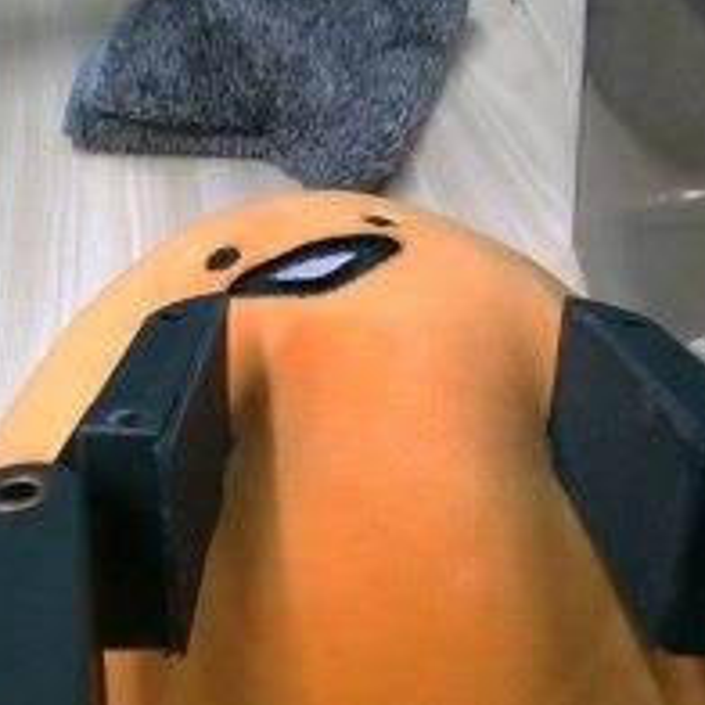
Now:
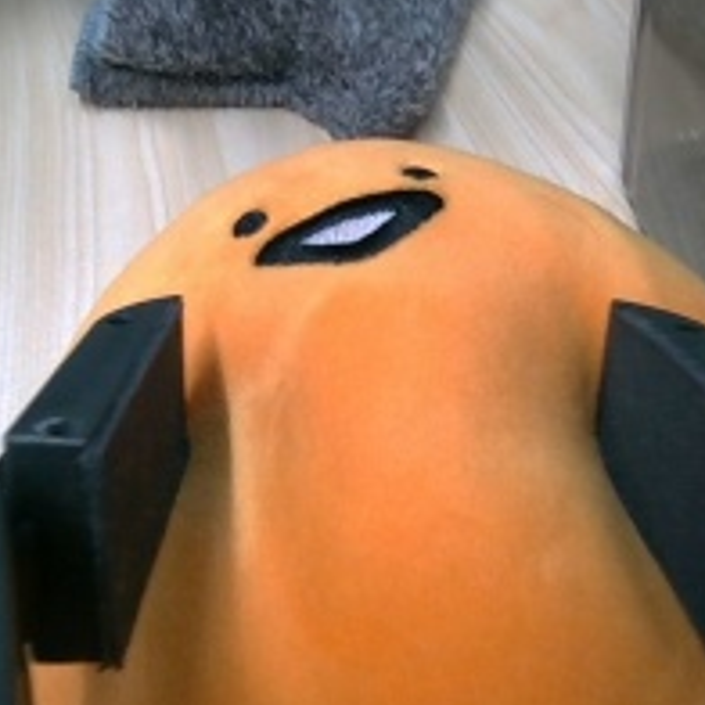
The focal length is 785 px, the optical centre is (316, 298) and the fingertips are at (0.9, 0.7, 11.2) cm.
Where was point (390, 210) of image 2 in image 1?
[352, 251]
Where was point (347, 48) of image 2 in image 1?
[320, 107]
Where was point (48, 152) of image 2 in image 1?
[38, 193]
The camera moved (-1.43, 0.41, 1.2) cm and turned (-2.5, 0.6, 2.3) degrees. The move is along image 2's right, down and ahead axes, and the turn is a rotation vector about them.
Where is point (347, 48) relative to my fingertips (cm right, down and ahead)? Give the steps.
Match in image 1: (320, 107)
Lens distortion: small
Corrected for the turn = (320, 107) rotated by (2.5, -0.6, -2.3) degrees = (303, 70)
Parallax in x = 303 - 347 = -44 px
Pixels from centre = 303 - 316 = -13 px
Depth = (focal length * move right - pixels from centre * move ahead) / parallax = (785 * (-1.43) - (-13) * 1.2) / (-44) = (-1122.55 - (-15.6)) / (-44) = -1106.95 / (-44) = 25.2 cm
Right of the camera = (x - centre x) * depth / focal length = (347 - 316) * 25.2 / 785 = 1.0 cm
Down from the camera = (y - centre y) * depth / focal length = (48 - 298) * 25.2 / 785 = -8.0 cm
From the fingertips = (right, down, depth) - fingertips = (1.0, -8.0, 25.2) - (0.9, 0.7, 11.2) = (0.1, -8.7, 14.0) cm
Is that point where the fingertips would close? no
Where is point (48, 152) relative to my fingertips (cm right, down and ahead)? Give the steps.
Match in image 1: (38, 193)
Lens distortion: small
Corrected for the turn = (38, 193) rotated by (2.5, -0.6, -2.3) degrees = (22, 169)
Parallax in x = 22 - 48 = -26 px
Pixels from centre = 22 - 316 = -294 px
Depth = (focal length * move right - pixels from centre * move ahead) / parallax = (785 * (-1.43) - (-294) * 1.2) / (-26) = (-1122.55 - (-352.8)) / (-26) = -769.75 / (-26) = 29.6 cm
Right of the camera = (x - centre x) * depth / focal length = (48 - 316) * 29.6 / 785 = -10.1 cm
Down from the camera = (y - centre y) * depth / focal length = (152 - 298) * 29.6 / 785 = -5.5 cm
From the fingertips = (right, down, depth) - fingertips = (-10.1, -5.5, 29.6) - (0.9, 0.7, 11.2) = (-11.0, -6.2, 18.4) cm
Is that point where the fingertips would close? no
